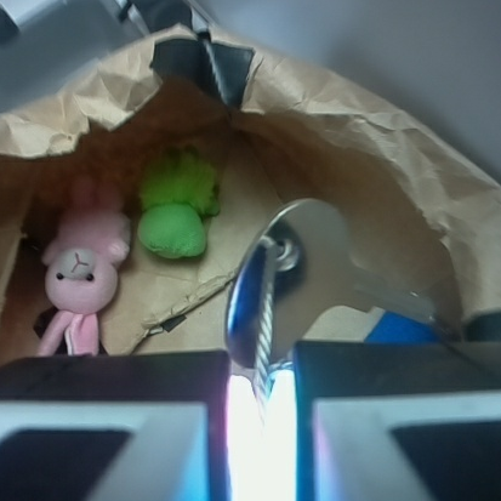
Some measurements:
Input: Of the two ends of the x-interval covering the pink plush rabbit and the green plush toy, which, right or left, is set by the pink plush rabbit?
Output: left
Input: Suppose a tracker confused the two and placed the pink plush rabbit at the green plush toy's location. In the image, is its error toward the right or left?
Output: right
